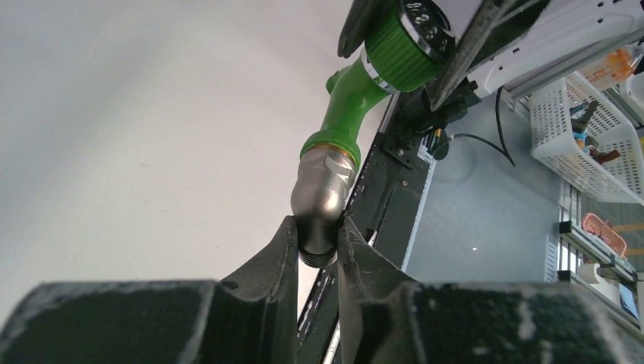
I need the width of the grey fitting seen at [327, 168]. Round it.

2 centimeters

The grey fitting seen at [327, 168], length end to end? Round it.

5 centimeters

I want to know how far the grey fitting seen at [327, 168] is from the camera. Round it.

14 centimeters

